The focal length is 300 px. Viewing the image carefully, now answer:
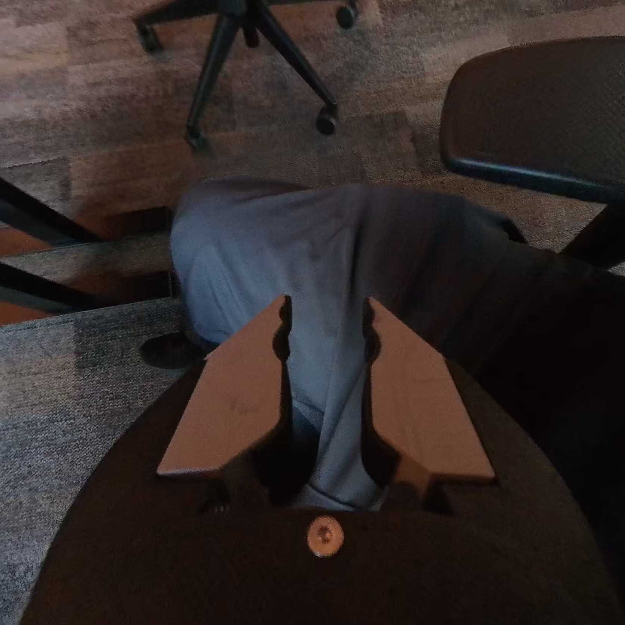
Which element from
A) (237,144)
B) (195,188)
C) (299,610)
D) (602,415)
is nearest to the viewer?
(299,610)

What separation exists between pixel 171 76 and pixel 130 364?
0.88 metres

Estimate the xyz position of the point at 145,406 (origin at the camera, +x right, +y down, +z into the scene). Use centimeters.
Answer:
(-41.6, 23.9, 76.2)

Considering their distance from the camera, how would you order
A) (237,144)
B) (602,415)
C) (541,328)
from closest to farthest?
(602,415) < (541,328) < (237,144)

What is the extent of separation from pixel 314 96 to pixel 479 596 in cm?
114.1

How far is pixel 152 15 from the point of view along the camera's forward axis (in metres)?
0.90

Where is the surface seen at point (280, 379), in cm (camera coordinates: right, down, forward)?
(-0.9, 2.0, 8.7)

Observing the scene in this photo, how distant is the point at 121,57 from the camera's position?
1.02 metres

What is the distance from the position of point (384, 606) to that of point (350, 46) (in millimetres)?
1287

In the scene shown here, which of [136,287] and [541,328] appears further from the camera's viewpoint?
[136,287]

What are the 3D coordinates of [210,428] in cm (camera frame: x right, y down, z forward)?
(-2.5, 2.8, 7.2)

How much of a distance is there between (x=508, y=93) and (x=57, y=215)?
3.187 feet

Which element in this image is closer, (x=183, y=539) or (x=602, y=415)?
(x=183, y=539)

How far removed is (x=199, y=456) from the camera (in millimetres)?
66

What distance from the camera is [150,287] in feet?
2.65

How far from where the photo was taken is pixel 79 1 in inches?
42.48

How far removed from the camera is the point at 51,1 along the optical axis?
42.70 inches

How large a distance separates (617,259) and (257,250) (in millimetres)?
335

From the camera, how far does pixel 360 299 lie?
0.24 m

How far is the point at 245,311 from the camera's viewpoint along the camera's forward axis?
28.6 centimetres

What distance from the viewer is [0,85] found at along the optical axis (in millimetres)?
1017

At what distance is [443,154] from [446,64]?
1.05 metres
